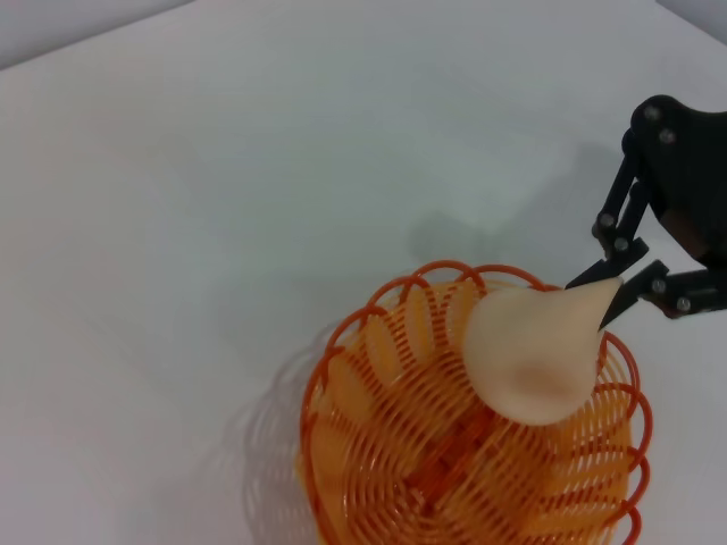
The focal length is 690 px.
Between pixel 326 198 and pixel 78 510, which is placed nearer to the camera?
pixel 78 510

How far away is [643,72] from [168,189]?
473 millimetres

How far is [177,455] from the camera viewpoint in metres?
0.28

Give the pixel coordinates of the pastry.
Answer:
(533, 355)

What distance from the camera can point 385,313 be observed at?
0.29m

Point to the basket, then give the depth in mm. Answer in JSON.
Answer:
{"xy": [375, 455], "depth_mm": 281}

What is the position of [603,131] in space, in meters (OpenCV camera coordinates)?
(0.193, -0.113, 0.544)

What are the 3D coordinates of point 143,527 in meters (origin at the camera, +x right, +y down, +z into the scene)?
(-0.078, 0.092, 0.256)

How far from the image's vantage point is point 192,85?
42.1 cm

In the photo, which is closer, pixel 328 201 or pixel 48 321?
pixel 48 321

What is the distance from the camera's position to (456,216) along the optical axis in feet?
1.38

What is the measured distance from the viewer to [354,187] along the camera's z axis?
409 mm

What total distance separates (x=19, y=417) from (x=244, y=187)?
6.57 inches

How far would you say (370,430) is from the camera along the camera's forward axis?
0.940 feet

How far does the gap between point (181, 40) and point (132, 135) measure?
0.10 metres

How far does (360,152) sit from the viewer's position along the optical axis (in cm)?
43.2

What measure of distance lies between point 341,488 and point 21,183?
0.692ft

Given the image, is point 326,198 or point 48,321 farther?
point 326,198

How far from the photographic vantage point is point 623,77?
61.3 cm
